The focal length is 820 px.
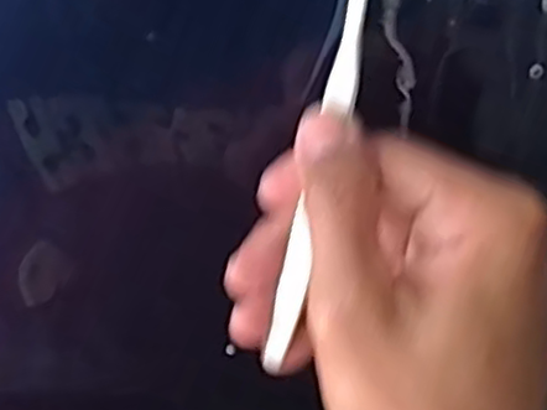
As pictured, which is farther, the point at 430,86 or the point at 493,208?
the point at 430,86

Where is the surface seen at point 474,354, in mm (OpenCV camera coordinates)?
(54, 40, 220)

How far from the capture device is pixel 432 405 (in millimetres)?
220

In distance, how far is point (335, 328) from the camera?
9.04 inches

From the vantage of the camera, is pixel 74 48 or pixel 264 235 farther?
pixel 74 48

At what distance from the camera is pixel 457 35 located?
10.09 inches

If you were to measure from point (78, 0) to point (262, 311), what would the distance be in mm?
338

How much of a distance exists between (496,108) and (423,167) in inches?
2.01

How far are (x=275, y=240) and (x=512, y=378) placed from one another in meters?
0.087

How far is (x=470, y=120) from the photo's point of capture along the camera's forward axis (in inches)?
10.90

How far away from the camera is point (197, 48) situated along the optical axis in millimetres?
535

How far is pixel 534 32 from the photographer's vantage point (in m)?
0.256

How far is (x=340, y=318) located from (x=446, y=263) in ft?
0.108

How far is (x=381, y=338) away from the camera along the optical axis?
0.734ft

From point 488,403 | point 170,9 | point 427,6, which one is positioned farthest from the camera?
point 170,9

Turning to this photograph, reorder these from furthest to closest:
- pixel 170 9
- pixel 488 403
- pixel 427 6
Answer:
pixel 170 9
pixel 427 6
pixel 488 403

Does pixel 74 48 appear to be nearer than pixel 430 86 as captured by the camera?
No

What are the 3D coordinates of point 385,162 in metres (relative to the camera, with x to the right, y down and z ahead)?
(0.034, -0.013, 0.246)

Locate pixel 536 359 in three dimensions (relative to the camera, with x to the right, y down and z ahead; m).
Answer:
(0.074, 0.043, 0.229)

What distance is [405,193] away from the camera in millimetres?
242

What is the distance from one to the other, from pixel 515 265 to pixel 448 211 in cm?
2.5

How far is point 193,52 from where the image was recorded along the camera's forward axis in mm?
537
